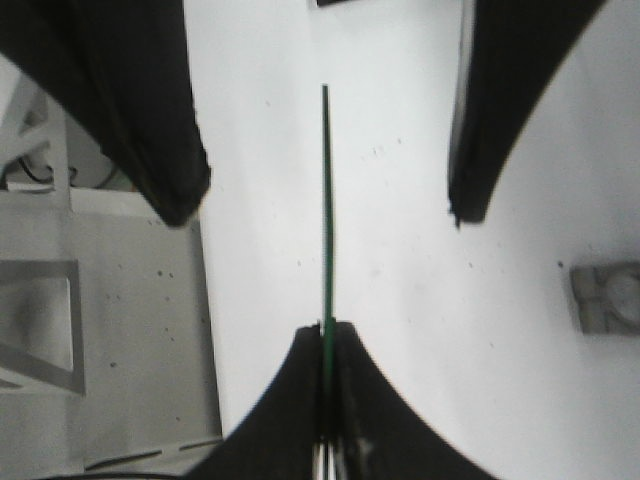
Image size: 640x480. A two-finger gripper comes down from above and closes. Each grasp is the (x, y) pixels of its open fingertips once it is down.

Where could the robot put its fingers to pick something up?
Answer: [[307, 199], [350, 196]]

